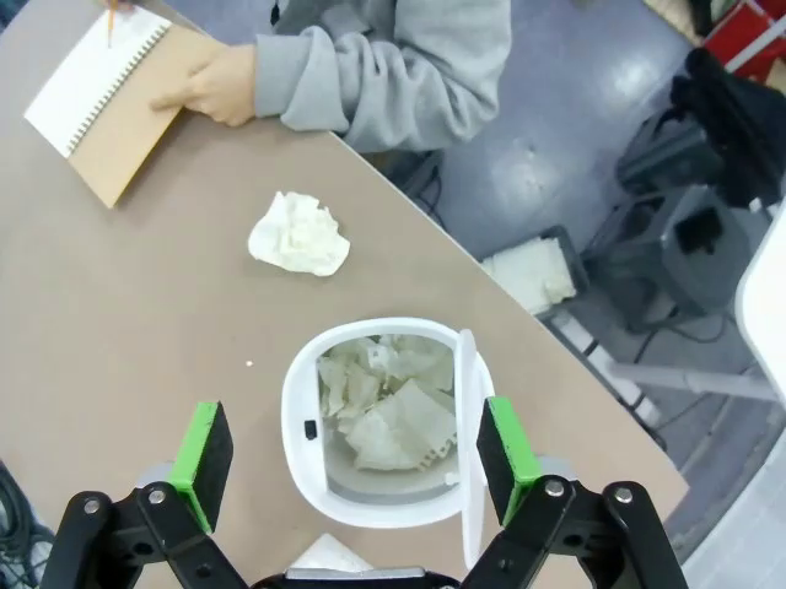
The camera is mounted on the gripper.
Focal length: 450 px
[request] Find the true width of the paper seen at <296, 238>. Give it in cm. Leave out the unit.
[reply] 8.3
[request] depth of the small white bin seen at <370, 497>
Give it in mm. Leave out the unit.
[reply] 292
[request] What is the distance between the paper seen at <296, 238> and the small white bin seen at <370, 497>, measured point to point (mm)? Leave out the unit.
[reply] 224
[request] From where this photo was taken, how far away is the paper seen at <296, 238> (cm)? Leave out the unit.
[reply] 38.3
